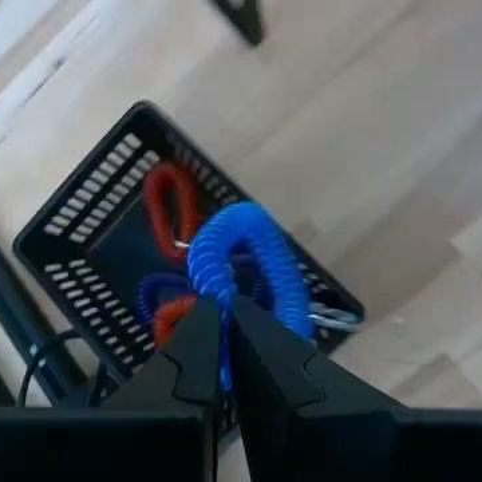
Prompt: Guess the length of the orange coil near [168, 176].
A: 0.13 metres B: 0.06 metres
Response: B

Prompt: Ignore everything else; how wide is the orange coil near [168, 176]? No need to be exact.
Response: 0.03 metres

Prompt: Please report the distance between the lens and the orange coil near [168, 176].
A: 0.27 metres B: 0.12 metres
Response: A

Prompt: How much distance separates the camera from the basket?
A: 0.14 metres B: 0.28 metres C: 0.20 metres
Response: B

